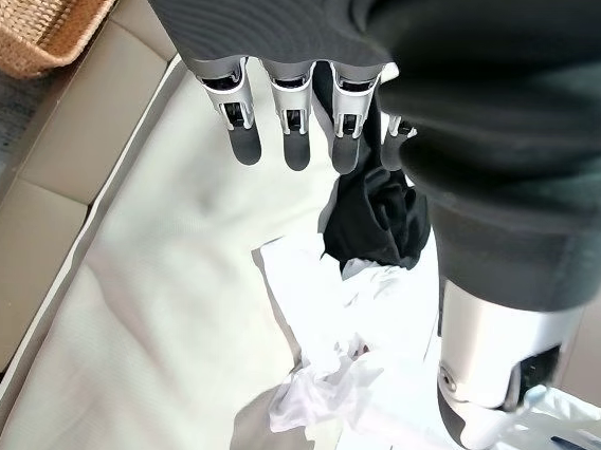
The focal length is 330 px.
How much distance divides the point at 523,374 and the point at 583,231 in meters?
0.04

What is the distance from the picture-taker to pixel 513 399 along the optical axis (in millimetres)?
82

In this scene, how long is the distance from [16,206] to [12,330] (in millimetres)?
144

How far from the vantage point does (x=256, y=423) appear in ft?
1.35

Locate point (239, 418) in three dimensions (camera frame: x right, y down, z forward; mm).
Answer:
(-75, 241, 409)

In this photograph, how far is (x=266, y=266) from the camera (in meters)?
0.42

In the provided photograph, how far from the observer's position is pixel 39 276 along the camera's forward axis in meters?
0.41

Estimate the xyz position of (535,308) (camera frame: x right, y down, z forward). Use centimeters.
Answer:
(4.9, 1.7, 6.6)

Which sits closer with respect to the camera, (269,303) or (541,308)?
(541,308)

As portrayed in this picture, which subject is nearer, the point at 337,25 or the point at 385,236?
the point at 337,25

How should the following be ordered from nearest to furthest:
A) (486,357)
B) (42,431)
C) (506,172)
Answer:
(506,172) → (486,357) → (42,431)

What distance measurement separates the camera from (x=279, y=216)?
1.421 feet

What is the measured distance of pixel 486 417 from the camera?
0.291 feet

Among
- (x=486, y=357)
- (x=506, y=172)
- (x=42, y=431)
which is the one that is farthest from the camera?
(x=42, y=431)

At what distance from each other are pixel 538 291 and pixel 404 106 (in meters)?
0.04

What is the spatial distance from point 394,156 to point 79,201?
413mm

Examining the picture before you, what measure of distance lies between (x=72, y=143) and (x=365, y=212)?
1.221 feet

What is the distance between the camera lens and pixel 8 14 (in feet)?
1.43

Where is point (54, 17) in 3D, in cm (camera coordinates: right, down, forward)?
(-32.8, -27.8, 46.6)

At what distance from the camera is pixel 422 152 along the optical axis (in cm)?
6.9

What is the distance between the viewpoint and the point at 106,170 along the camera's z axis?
1.437 feet

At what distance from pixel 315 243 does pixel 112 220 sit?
0.25 metres
